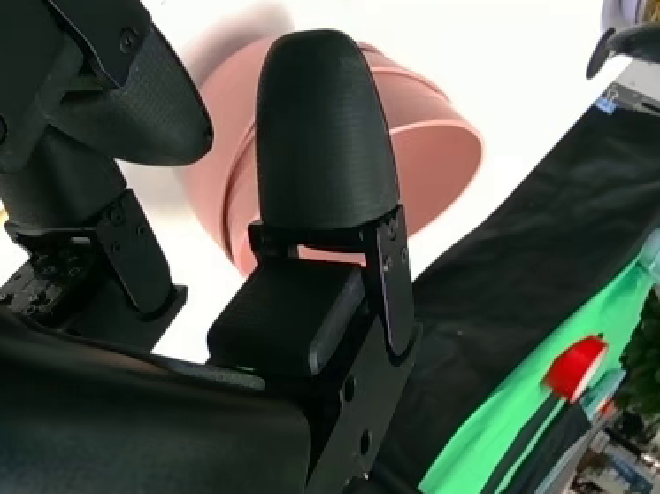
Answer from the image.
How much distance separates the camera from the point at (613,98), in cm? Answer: Somewhere near 106.2 cm.
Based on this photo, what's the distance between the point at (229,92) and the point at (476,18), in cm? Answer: Best guess: 25.8 cm.
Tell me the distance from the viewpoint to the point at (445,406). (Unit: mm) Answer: It's 880 mm away.
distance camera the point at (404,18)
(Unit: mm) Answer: Its depth is about 426 mm.
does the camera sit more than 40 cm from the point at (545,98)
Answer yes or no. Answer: Yes.
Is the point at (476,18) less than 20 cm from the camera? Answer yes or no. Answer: No.
